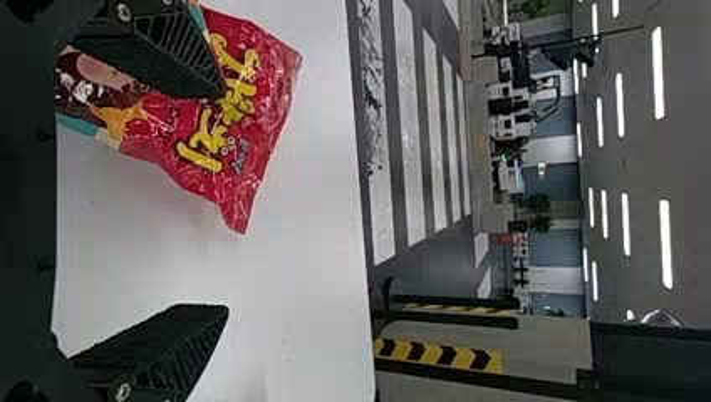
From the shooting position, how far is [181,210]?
0.976 feet

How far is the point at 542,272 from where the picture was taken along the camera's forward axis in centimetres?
1221.4

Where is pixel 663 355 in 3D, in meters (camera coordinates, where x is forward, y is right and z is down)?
(1.162, 0.971, 0.504)

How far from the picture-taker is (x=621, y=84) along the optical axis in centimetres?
687.3

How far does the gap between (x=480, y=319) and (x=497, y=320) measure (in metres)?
0.090

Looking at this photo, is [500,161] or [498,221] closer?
[498,221]

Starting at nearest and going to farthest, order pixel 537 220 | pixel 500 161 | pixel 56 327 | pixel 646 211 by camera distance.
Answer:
1. pixel 56 327
2. pixel 646 211
3. pixel 500 161
4. pixel 537 220

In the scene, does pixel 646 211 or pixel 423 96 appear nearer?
pixel 423 96

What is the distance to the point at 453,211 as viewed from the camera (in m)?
4.904

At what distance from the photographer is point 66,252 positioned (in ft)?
0.730

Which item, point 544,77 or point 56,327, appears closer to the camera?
point 56,327

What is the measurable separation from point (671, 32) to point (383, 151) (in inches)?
178.14

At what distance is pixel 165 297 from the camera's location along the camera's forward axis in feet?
0.910

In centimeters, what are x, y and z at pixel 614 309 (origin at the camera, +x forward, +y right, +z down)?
(843.7, 592.1, 256.8)

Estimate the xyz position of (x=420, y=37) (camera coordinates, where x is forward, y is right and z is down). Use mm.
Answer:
(3793, 614, -1694)

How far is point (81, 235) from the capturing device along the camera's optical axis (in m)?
0.230

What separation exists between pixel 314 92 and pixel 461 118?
566.5 cm

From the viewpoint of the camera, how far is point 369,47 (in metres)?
2.570

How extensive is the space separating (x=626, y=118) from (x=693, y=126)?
299.8 cm

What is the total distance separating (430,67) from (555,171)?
31.561 feet

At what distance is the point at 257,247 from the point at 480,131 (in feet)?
23.306

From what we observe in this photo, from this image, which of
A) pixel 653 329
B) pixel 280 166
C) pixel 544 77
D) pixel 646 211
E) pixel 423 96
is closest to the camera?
pixel 280 166

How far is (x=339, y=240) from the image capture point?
1.732ft
